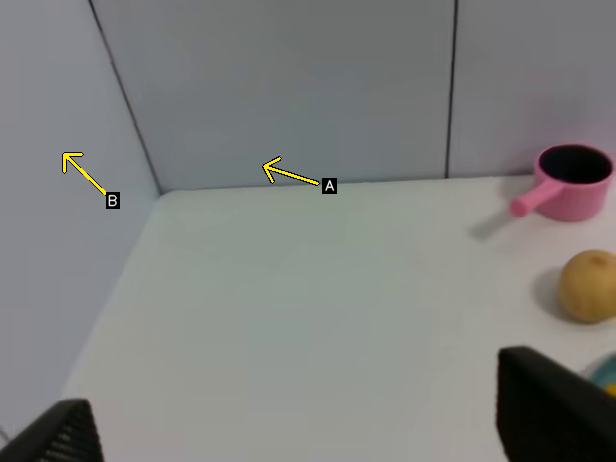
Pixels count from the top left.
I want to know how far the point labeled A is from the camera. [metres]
0.809m
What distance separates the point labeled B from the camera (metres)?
0.608m
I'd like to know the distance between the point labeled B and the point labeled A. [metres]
0.276m
